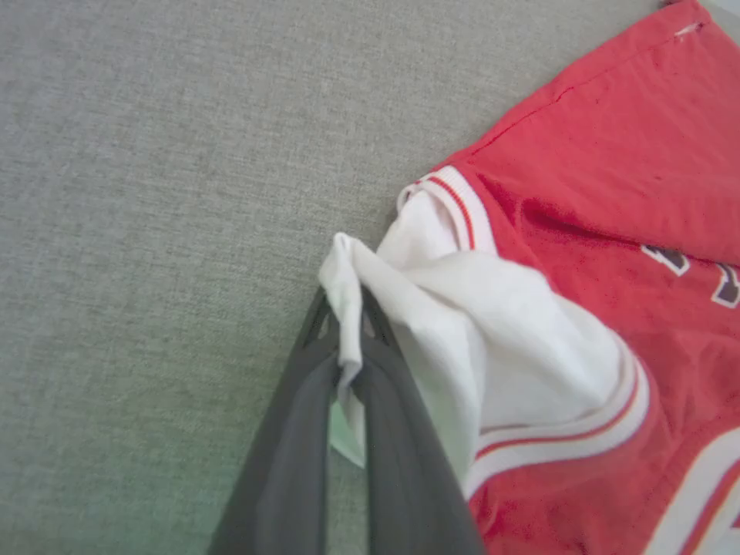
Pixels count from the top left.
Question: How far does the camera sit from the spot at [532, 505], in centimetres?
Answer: 11.4 centimetres

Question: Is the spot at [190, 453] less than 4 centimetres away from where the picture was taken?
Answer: No

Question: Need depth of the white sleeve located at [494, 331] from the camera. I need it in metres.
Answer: 0.089 metres

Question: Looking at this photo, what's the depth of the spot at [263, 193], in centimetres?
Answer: 12.1 centimetres

